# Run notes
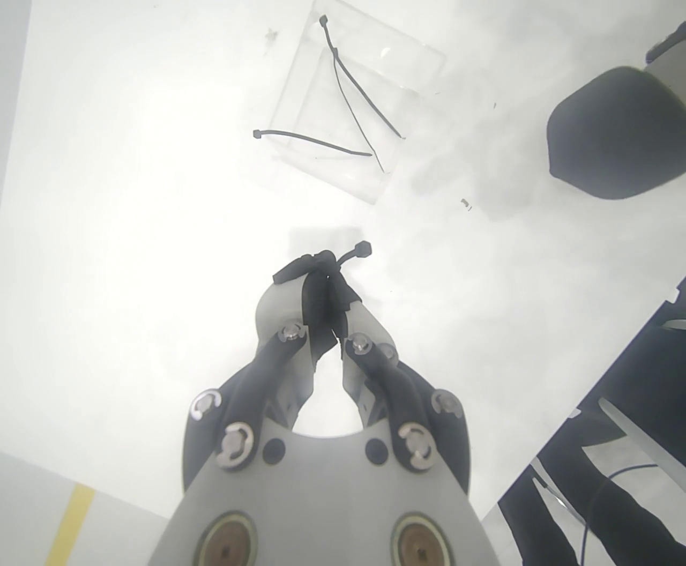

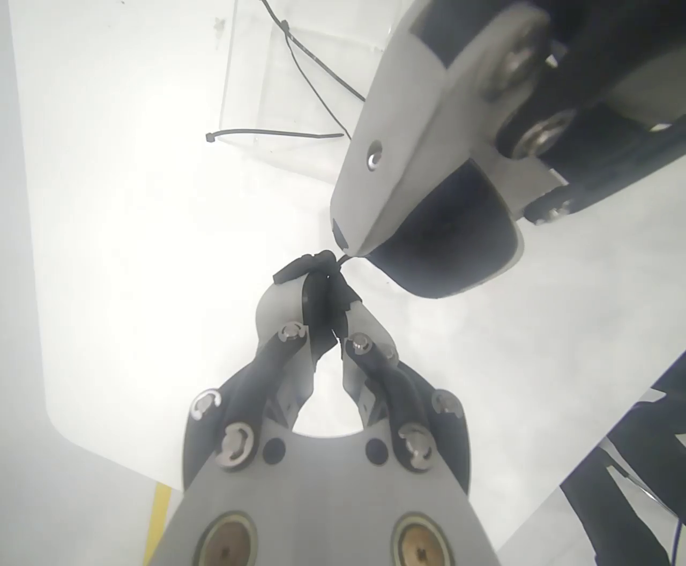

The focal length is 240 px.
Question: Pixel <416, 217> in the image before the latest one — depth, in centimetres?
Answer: It's roughly 21.6 cm from the lens.

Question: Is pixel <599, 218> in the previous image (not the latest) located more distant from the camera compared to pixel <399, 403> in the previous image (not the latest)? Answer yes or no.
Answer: Yes

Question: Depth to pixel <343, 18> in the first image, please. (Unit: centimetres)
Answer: I'd say 18.7 cm.

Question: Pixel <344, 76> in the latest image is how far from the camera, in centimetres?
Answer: Around 17.5 cm.

